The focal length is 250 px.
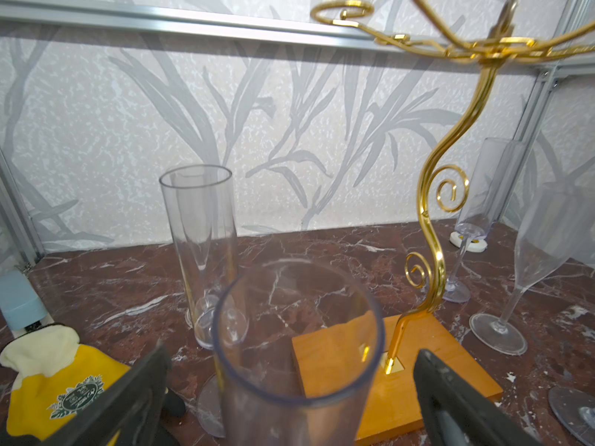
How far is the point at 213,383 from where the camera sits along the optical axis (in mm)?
290

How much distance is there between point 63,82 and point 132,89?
10.8 centimetres

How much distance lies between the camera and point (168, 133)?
49.6cm

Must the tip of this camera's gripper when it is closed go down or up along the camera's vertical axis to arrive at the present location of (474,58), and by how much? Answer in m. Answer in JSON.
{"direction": "up", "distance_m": 0.153}

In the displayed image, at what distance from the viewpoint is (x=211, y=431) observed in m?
0.250

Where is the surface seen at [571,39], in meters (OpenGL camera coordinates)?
(0.163, 0.103, -0.154)

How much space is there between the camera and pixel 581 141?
612 millimetres

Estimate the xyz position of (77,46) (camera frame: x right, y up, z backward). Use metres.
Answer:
(-0.370, 0.277, -0.406)

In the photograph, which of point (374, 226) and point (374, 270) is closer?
point (374, 270)

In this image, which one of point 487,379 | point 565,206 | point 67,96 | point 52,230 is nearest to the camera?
point 565,206

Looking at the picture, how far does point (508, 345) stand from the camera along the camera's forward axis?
0.363m

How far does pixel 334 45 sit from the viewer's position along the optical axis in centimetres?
47.6

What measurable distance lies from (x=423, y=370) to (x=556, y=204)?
1.027 ft

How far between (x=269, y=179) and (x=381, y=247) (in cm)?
29.6

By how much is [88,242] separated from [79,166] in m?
0.161

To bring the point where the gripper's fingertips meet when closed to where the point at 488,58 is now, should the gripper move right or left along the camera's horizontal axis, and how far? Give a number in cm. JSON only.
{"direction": "right", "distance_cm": 12.8}

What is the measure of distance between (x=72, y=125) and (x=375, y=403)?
0.635m

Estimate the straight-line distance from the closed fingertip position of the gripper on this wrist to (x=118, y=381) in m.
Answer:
0.056

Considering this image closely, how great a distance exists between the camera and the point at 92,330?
1.122ft

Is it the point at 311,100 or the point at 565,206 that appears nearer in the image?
the point at 565,206

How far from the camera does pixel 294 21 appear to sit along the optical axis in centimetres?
47.7

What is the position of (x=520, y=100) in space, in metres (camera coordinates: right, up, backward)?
(0.592, 0.305, -0.682)

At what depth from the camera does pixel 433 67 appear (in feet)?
1.926

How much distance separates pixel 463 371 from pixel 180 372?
1.116 feet

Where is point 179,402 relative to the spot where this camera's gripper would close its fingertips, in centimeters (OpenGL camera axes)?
(-12.2, -12.7, -16.4)

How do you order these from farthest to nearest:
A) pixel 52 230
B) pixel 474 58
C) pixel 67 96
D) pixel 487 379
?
pixel 52 230 > pixel 67 96 > pixel 487 379 > pixel 474 58

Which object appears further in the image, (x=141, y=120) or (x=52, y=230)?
(x=52, y=230)
